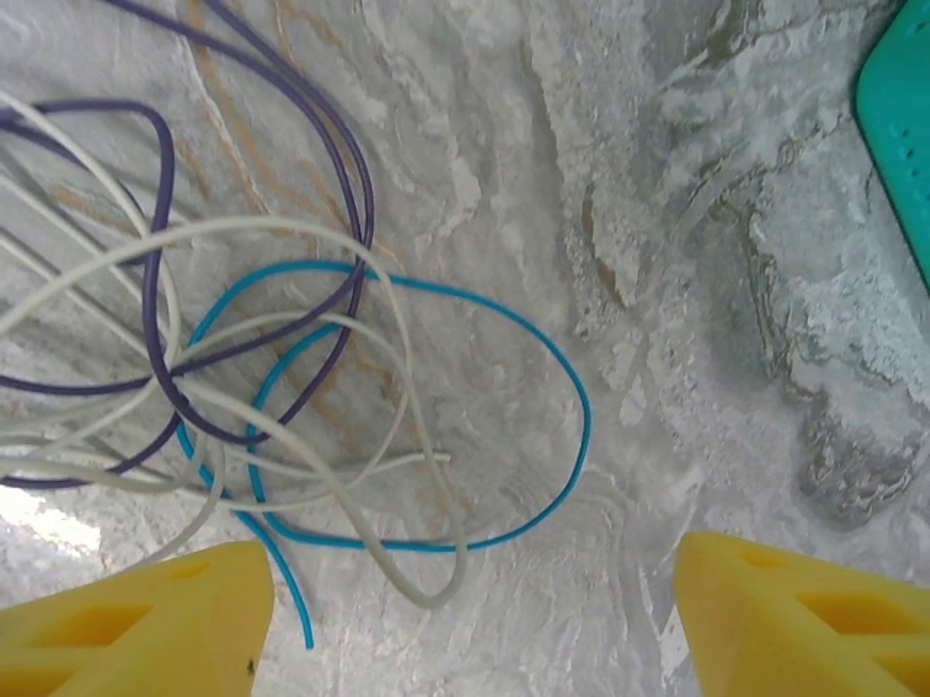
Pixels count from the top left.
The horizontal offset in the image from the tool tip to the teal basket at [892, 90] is 13.9 cm to the right.
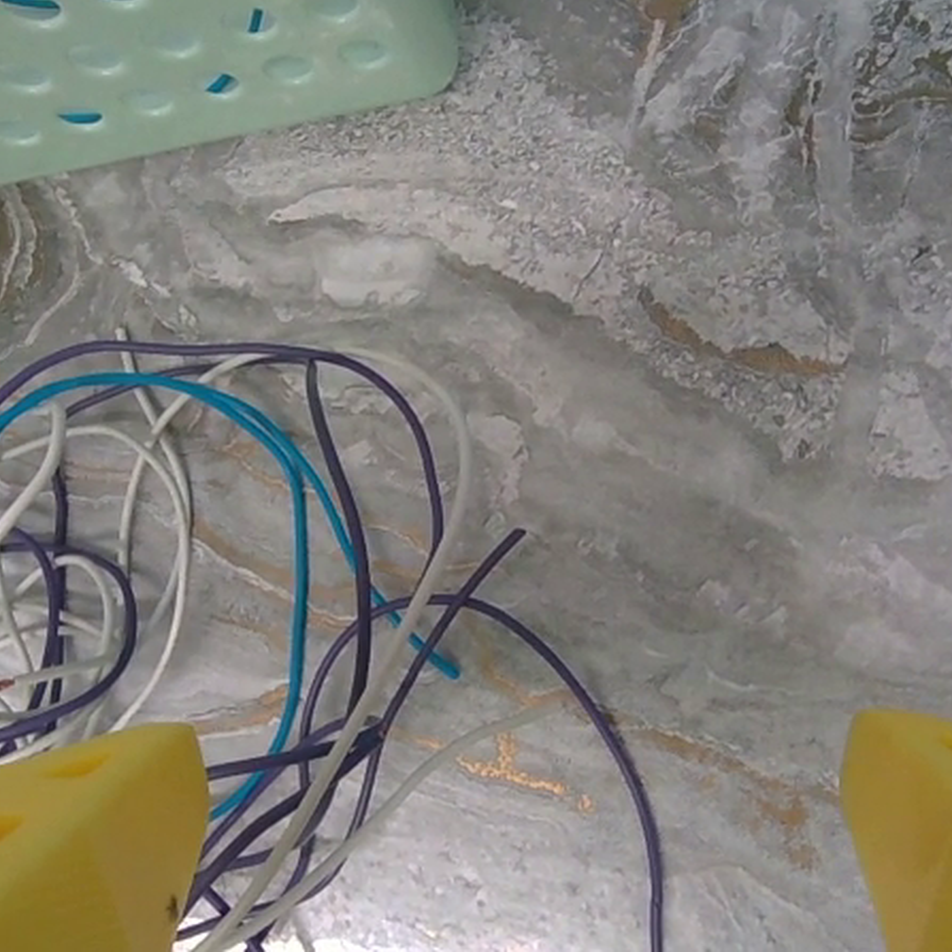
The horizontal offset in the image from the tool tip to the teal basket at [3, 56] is 8.7 cm to the left.
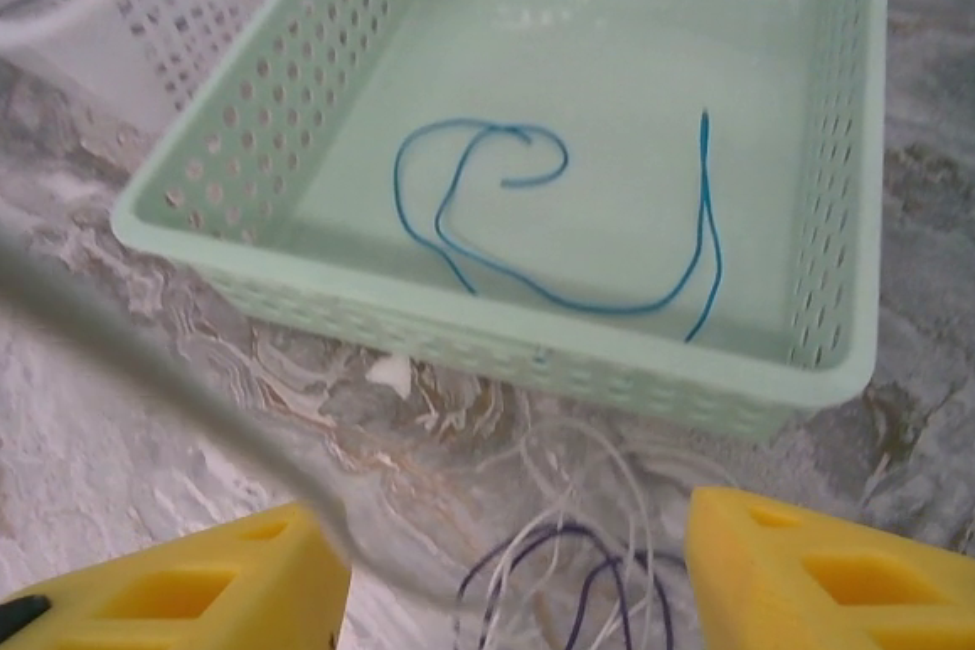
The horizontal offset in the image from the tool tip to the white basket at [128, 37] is 17.2 cm to the left.
